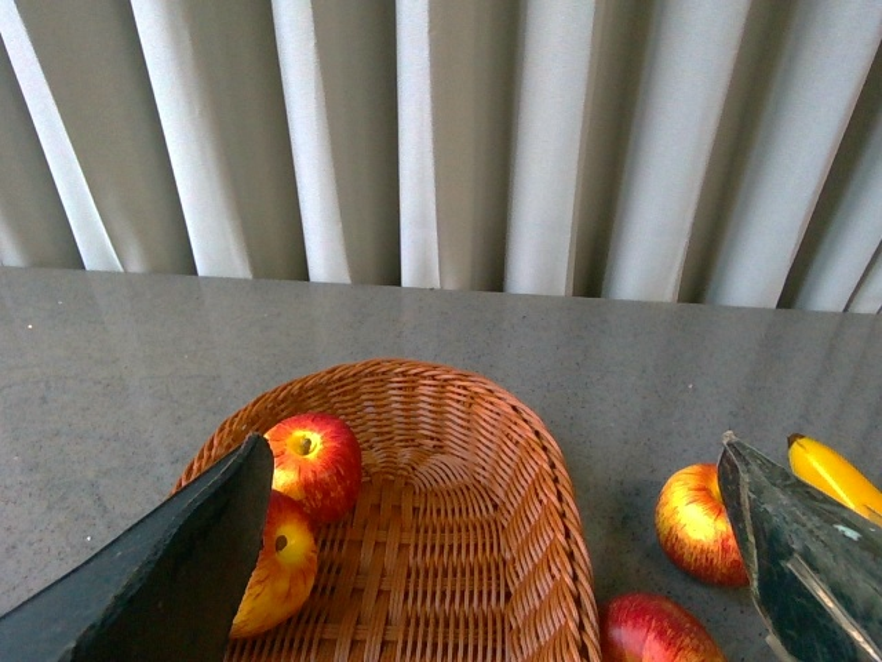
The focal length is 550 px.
| the yellow banana at (816, 462) horizontal offset from tool tip | right 265 millimeters |
| TCP correction for the apple at (696, 537) | right 144 millimeters, down 196 millimeters |
| Vertical fingertip aim correction toward the yellow banana at (816, 462) (wrist cam) | down |
| forward end effector travel left to the apple at (696, 537) | 144 millimeters |
